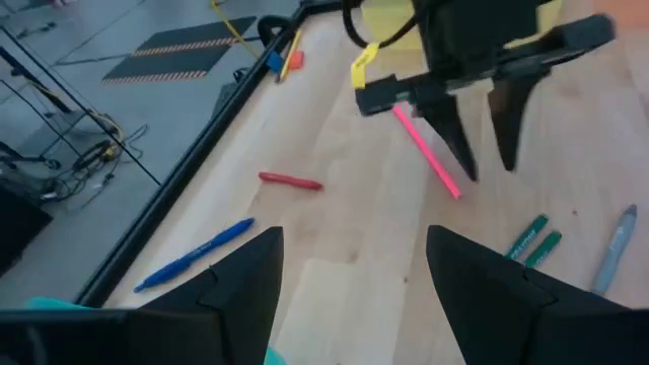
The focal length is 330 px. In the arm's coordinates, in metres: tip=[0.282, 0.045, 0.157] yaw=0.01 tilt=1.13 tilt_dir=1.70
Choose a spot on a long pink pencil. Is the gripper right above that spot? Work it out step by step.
Long pink pencil: at (420, 142)
Spot straight below the gripper: below the image
Gap right in the image ~ 0.055 m
Gap up in the image ~ 0.221 m
Image right, in the arm's axes = (cos(yaw), sin(yaw)) = (cos(0.01), sin(0.01)) = (1.000, 0.010)
Image up, in the arm's axes = (-sin(yaw), cos(yaw)) = (-0.010, 1.000)
Move = gap right * image right + gap up * image up = 0.055 * (1.000, 0.010) + 0.221 * (-0.010, 1.000) = (0.053, 0.222) m
New position = tip + move = (0.282, 0.045) + (0.053, 0.222) = (0.335, 0.267) m
Length of the move = sqrt(0.053**2 + 0.222**2) = 0.228 m
Lined up (within 0.02 m)? 0.228 >= 0.02, so no
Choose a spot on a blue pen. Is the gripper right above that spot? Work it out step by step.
Blue pen: at (174, 269)
Spot straight below the gripper: below the image
Gap right in the image ~ -0.216 m
Gap up in the image ~ 0.108 m
Image right, in the arm's axes = (cos(yaw), sin(yaw)) = (cos(0.01), sin(0.01)) = (1.000, 0.010)
Image up, in the arm's axes = (-sin(yaw), cos(yaw)) = (-0.010, 1.000)
Move = gap right * image right + gap up * image up = -0.216 * (1.000, 0.010) + 0.108 * (-0.010, 1.000) = (-0.217, 0.106) m
New position = tip + move = (0.282, 0.045) + (-0.217, 0.106) = (0.065, 0.151) m
Length of the move = sqrt((-0.217)**2 + 0.106**2) = 0.242 m
Lined up (within 0.02 m)? 0.242 >= 0.02, so no
